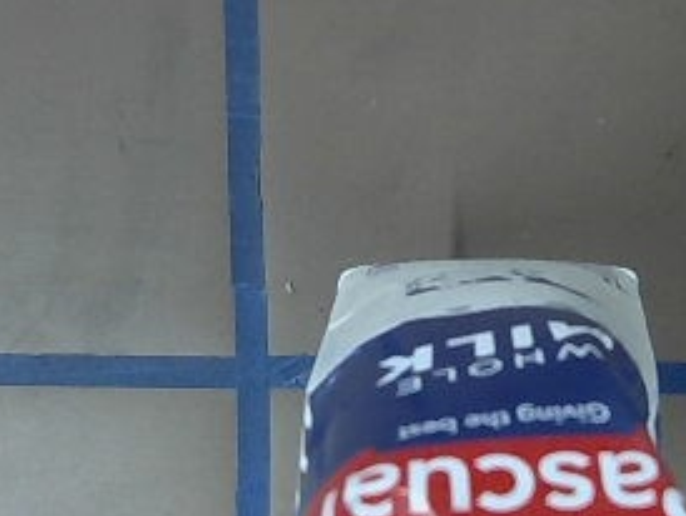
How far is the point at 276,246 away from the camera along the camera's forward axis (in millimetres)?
352

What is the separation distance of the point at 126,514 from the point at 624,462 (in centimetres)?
24.1

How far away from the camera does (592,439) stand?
0.160m

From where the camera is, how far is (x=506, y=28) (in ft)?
1.111

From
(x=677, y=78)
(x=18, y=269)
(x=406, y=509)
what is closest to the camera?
(x=406, y=509)

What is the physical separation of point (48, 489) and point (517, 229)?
0.547 ft

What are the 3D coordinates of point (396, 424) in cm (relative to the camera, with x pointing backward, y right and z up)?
(-16.9, 0.8, -2.4)

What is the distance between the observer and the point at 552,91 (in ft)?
1.111

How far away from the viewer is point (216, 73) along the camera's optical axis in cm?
35.0

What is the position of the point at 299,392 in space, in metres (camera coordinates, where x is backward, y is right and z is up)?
(-0.355, -0.013, -0.041)

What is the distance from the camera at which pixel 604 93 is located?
13.27 inches

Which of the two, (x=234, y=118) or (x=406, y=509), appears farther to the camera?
(x=234, y=118)

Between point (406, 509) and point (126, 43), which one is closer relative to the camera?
point (406, 509)

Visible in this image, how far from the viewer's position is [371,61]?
1.129 ft

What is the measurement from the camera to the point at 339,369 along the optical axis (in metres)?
0.195

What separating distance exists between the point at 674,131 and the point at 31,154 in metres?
0.190

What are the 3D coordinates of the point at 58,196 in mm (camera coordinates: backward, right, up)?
(-358, -85, 18)

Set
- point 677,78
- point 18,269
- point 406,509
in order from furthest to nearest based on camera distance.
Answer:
point 18,269 → point 677,78 → point 406,509

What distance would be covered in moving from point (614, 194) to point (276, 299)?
10.5 cm

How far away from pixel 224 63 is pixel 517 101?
86mm

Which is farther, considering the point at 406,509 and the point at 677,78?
the point at 677,78

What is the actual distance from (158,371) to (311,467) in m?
0.189

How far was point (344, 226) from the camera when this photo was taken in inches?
13.75
